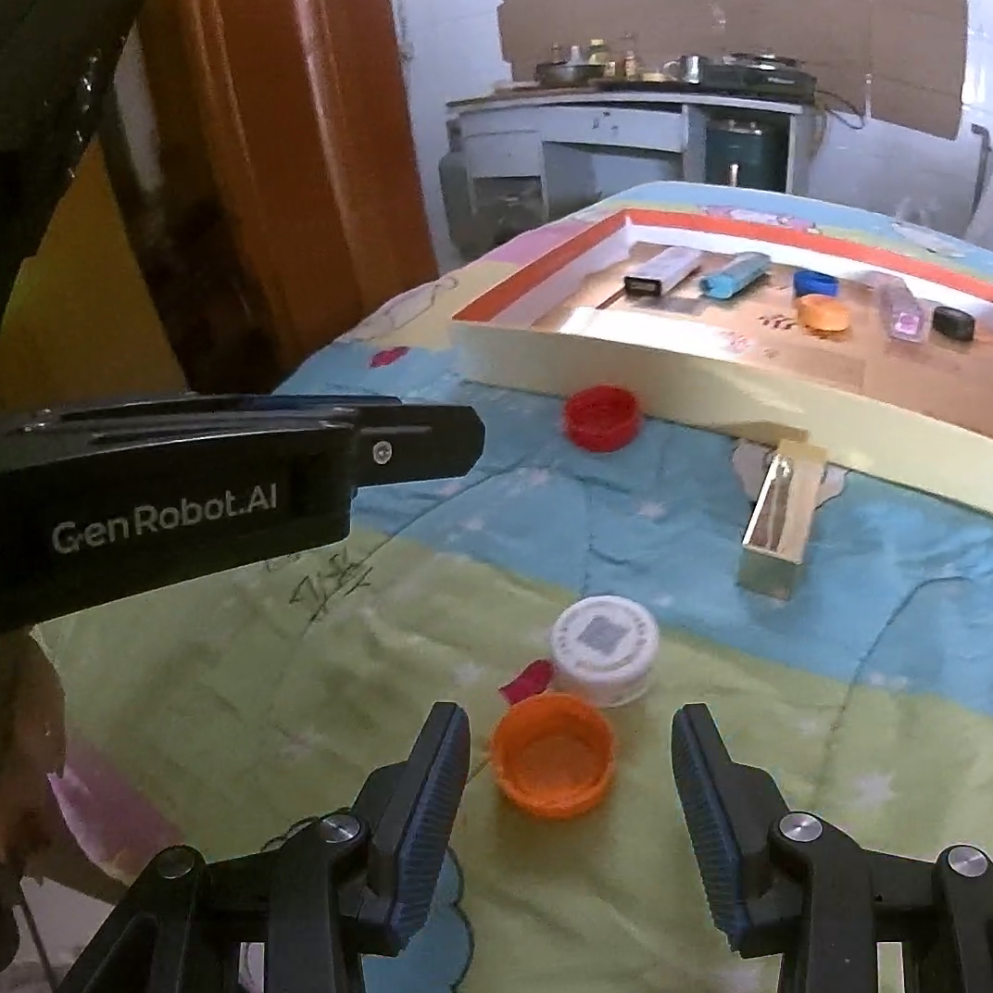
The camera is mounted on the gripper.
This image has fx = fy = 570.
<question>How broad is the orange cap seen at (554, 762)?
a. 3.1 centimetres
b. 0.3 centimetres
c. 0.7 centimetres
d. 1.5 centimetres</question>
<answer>a</answer>
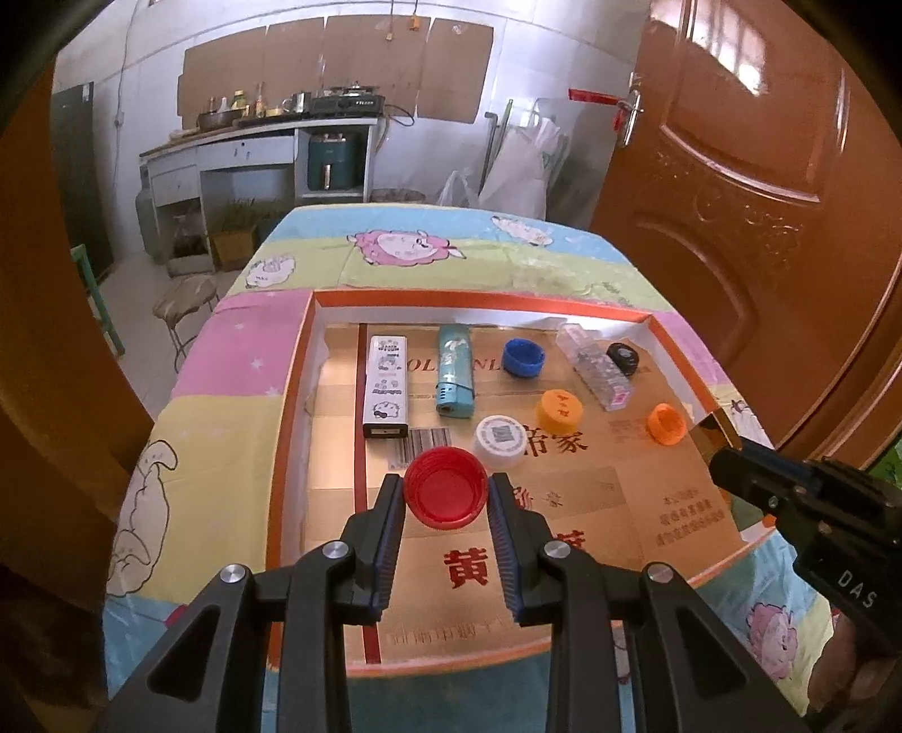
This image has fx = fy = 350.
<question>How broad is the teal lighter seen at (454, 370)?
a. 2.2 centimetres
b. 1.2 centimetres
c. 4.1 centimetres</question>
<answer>a</answer>
